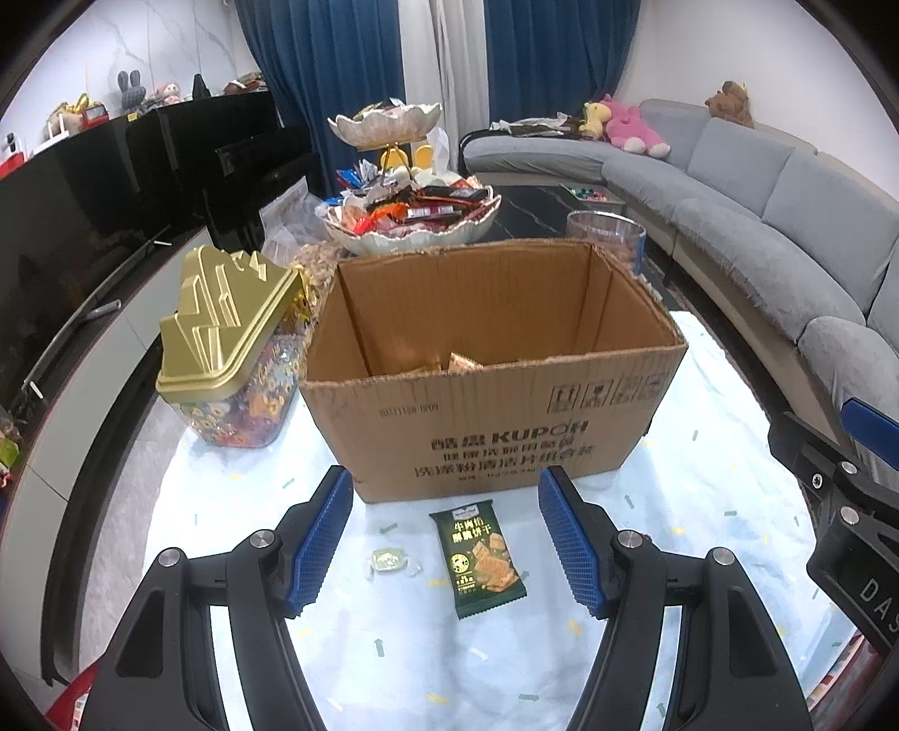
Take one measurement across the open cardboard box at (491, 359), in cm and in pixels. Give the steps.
True size ≈ 20.3 cm
Edges: (478, 244), (507, 489)
Apparent size = sqrt((507 - 478)^2 + (489 - 244)^2) = 247 px
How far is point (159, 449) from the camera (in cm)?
83.6
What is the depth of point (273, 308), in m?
0.330
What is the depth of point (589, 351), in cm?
32.6
